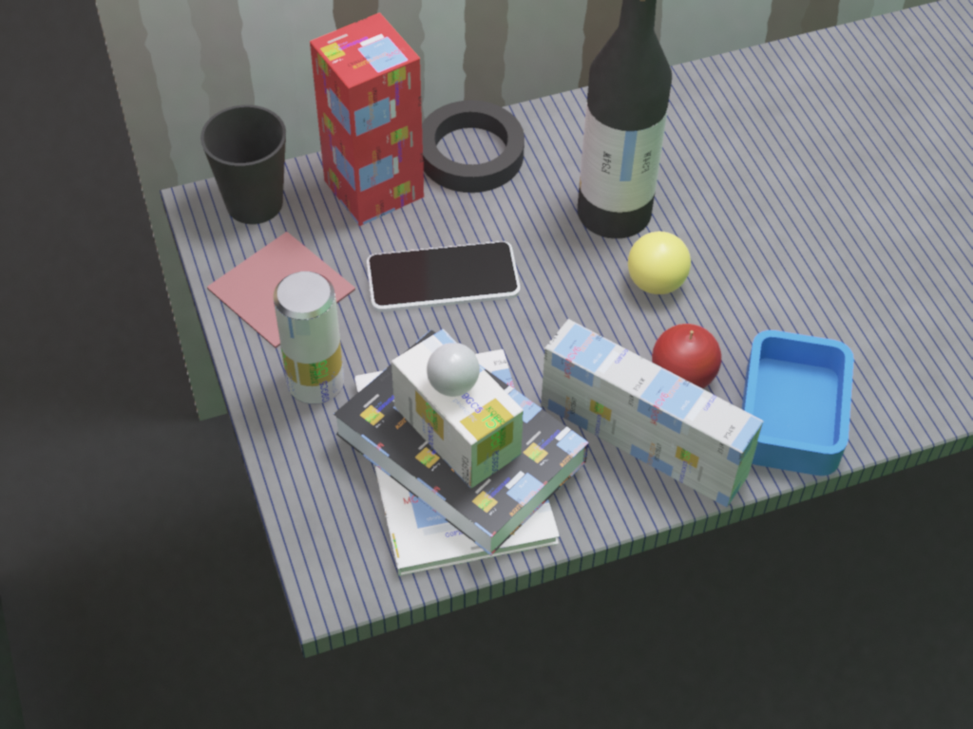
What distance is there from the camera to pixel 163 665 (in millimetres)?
1939

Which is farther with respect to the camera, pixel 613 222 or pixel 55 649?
pixel 55 649

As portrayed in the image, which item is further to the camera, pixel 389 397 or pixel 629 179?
pixel 629 179

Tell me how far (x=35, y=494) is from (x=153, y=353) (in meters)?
0.276

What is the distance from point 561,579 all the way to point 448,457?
0.769m

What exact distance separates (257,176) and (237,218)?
0.261 ft

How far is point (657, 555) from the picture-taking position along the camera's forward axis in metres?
2.043

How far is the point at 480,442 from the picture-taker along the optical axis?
1239 millimetres

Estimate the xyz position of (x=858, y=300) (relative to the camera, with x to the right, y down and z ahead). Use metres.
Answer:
(0.361, -0.062, 1.472)

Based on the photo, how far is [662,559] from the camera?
6.692 ft

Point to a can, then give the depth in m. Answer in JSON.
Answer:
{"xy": [309, 336], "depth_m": 1.305}

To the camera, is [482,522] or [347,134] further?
[347,134]

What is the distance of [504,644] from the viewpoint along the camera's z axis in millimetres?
1963

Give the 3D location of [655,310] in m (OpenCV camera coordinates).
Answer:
(0.162, -0.052, 1.461)

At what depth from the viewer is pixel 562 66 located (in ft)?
6.094

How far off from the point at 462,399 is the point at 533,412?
99 mm

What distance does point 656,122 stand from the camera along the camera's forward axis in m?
1.398

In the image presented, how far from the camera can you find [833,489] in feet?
4.502
